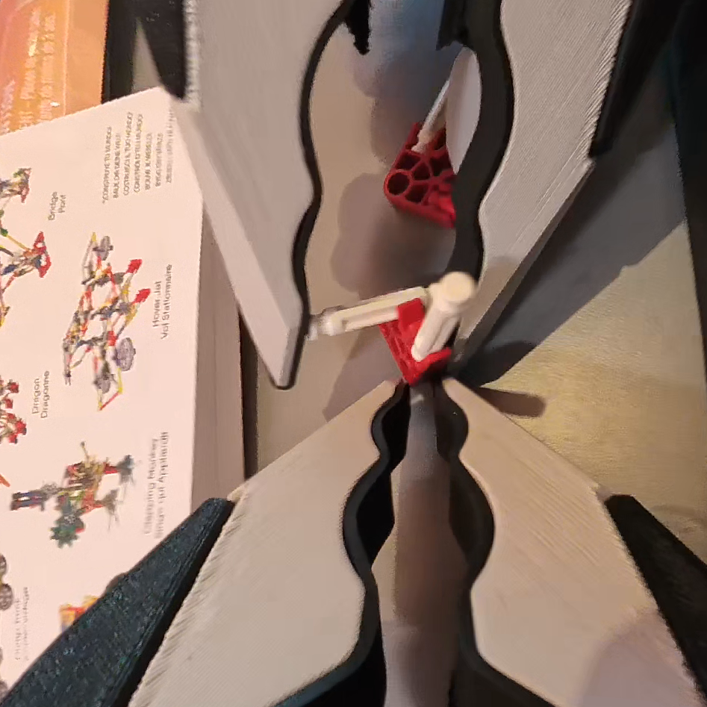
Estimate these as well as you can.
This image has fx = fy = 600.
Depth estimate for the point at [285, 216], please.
About 12.1 cm.
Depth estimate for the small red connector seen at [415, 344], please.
About 13.4 cm.
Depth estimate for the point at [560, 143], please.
About 11.9 cm.
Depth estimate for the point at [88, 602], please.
About 15.8 cm.
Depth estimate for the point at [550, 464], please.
About 9.7 cm.
